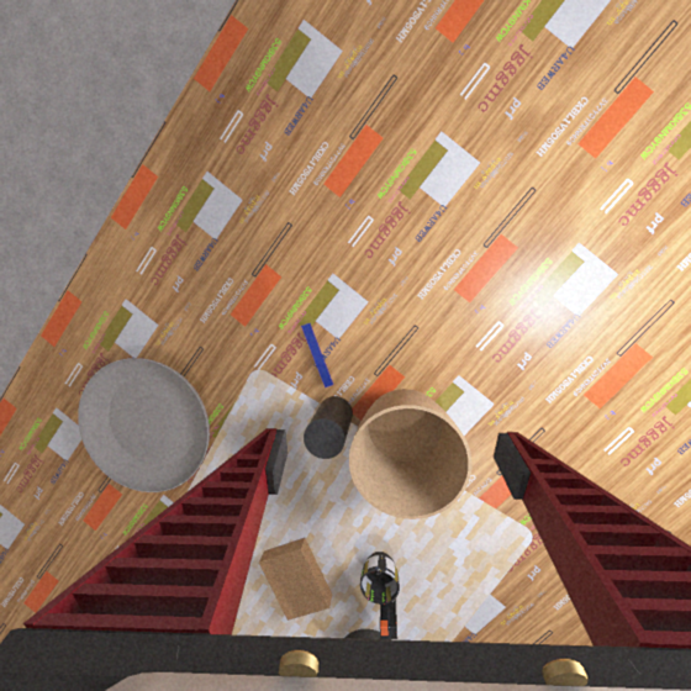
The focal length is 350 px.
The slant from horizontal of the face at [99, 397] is 28 deg.
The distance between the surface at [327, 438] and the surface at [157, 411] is 27 cm.
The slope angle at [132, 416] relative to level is 0 deg.
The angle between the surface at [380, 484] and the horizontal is 84 deg.
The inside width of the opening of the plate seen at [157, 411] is 19 cm.
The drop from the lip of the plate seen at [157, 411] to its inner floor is 2 cm.
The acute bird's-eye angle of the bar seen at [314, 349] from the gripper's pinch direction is 69 deg.
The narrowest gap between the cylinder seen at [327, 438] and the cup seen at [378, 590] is 17 cm.
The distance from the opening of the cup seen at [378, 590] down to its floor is 3 cm.
